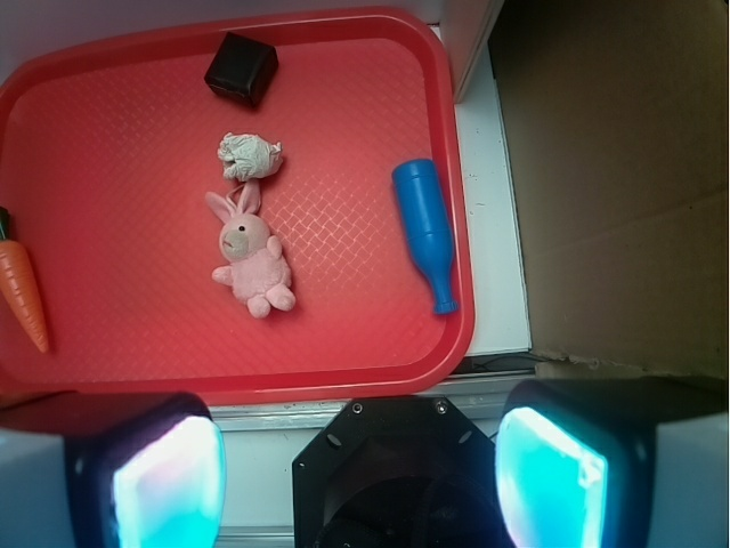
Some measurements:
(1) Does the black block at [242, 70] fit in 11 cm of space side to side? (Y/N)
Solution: Y.
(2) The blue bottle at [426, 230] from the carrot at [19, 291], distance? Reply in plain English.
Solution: The straight-line distance between the blue bottle at [426, 230] and the carrot at [19, 291] is 30.7 cm.
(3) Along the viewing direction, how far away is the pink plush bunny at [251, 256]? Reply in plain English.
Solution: The camera sees the pink plush bunny at [251, 256] at a depth of 25.4 cm.
